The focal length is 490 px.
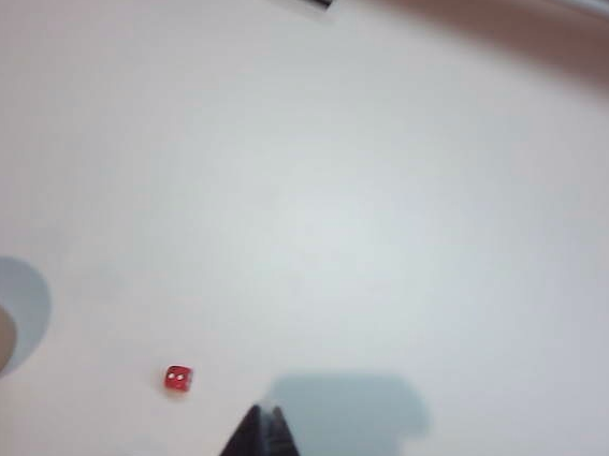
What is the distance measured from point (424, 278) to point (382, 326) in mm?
44

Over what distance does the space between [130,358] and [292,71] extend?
25.7 cm

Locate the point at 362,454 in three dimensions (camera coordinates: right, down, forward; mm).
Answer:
(31, 122, 266)

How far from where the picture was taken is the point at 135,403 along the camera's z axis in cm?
27.5

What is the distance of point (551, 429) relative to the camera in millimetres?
275

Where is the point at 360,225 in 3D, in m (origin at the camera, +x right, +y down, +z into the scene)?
(0.039, -0.001, 0.336)

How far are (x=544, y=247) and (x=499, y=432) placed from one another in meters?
0.129

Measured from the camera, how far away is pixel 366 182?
35.4cm

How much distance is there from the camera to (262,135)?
372 millimetres

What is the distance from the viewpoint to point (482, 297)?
1.026ft

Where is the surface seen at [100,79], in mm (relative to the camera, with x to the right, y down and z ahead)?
(-164, -120, 395)

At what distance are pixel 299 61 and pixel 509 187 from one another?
0.200 meters

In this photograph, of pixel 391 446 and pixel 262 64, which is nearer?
pixel 391 446

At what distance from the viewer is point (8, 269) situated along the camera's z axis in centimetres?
31.0

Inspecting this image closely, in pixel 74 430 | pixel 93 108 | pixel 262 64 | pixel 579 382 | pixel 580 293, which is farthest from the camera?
pixel 262 64

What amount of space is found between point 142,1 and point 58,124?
0.155 meters

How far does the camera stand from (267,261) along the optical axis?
0.320 m

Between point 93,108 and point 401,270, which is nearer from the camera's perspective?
point 401,270

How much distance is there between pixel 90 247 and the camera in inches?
12.62

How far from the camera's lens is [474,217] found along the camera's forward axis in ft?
1.124

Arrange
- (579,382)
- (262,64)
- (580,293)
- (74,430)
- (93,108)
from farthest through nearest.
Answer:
(262,64) > (93,108) > (580,293) > (579,382) > (74,430)

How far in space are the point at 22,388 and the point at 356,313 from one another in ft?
0.637
